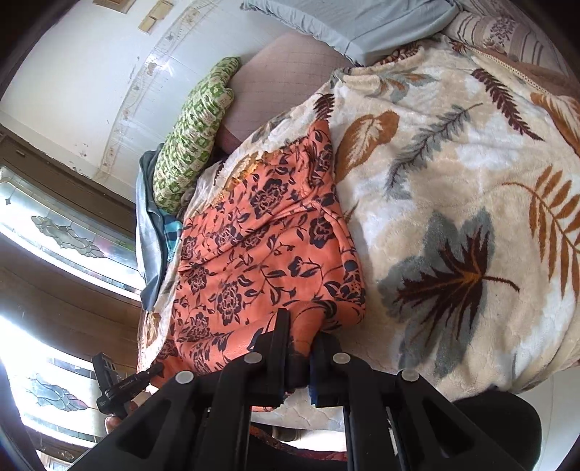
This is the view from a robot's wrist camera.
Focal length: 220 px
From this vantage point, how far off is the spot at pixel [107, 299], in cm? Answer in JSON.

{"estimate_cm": 88.8}

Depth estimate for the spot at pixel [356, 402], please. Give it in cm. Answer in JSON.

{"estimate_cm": 5.6}

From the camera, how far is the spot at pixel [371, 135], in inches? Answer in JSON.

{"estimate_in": 12.3}

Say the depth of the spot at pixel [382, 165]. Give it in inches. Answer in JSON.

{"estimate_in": 10.5}

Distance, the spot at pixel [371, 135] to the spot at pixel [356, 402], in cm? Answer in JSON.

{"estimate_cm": 37.0}

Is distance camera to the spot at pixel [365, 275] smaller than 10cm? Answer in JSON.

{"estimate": false}

